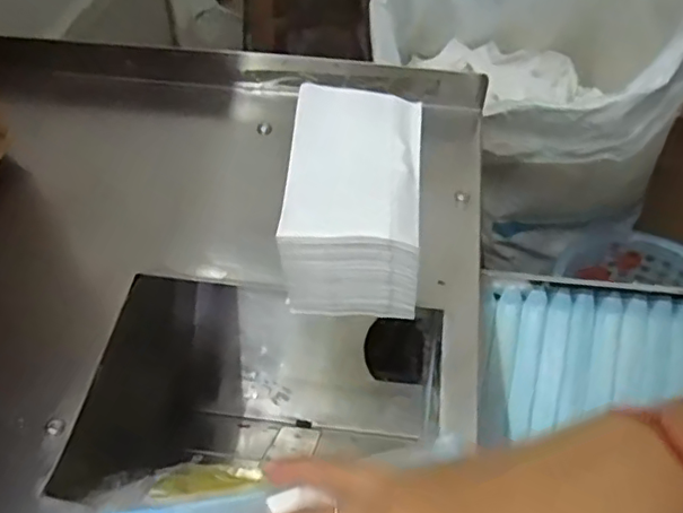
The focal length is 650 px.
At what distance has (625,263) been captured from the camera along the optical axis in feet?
3.36

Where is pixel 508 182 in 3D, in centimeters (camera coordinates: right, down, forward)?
(22.8, -10.1, 88.5)

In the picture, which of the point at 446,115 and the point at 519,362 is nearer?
the point at 519,362

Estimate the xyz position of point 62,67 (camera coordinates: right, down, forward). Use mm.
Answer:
(-207, -140, 482)

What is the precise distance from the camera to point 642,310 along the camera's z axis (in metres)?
0.39

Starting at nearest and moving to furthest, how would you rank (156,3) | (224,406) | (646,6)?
1. (224,406)
2. (646,6)
3. (156,3)

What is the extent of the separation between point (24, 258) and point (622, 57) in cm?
82.2

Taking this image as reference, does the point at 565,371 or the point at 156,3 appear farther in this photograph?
the point at 156,3

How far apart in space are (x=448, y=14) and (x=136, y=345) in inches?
27.43

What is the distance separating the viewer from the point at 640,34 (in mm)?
856

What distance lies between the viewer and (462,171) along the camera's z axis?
416mm

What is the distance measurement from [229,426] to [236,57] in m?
0.27

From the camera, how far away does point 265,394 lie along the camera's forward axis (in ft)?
1.59

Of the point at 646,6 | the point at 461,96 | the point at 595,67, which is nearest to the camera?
the point at 461,96

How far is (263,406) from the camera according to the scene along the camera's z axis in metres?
0.49

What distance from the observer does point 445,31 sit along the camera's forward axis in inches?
38.36

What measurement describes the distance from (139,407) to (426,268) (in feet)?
0.79

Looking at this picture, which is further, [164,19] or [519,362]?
[164,19]

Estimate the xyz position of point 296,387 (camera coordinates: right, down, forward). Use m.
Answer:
(-0.034, 0.098, 0.488)

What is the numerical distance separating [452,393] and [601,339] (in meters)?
0.13

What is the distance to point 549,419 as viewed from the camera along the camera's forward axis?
0.38 m

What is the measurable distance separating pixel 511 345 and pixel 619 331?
0.209ft

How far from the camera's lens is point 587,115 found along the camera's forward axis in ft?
2.14
